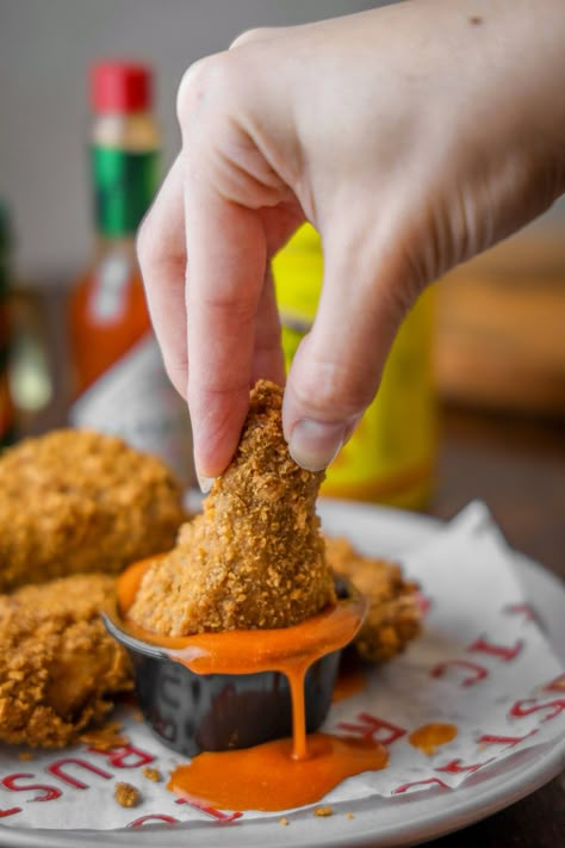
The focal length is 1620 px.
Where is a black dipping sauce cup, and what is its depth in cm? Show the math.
Position in the image: (223, 698)
Endpoints: (137, 695), (330, 700)
Size in the image = √((330 − 137)² + (700 − 695)²) = 193 px
Actual size ≈ 4.6 cm
Distance from the camera = focal length × actual size / size in the image = 1620 × 4.6 / 193 = 38.6 cm
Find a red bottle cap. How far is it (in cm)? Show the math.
Position in the image: (120, 87)
Endpoints: (91, 86), (151, 87)
Size in the image = √((151 − 91)² + (87 − 86)²) = 60 px
Actual size ≈ 2.1 cm
Distance from the camera = focal length × actual size / size in the image = 1620 × 2.1 / 60 = 56.7 cm
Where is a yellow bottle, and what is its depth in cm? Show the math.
Position in the image: (397, 401)
Endpoints: (299, 229), (423, 506)
Size in the image = √((423 − 299)² + (506 − 229)²) = 303 px
Actual size ≈ 10.1 cm
Distance from the camera = focal length × actual size / size in the image = 1620 × 10.1 / 303 = 54.0 cm
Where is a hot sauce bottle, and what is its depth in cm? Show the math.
Position in the image: (116, 279)
Endpoints: (116, 65), (137, 447)
Size in the image = √((137 − 116)² + (447 − 65)²) = 383 px
Actual size ≈ 13.2 cm
Distance from the camera = focal length × actual size / size in the image = 1620 × 13.2 / 383 = 55.8 cm
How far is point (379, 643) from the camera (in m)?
0.418
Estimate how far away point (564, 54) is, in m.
0.320
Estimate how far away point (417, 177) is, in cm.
31.9
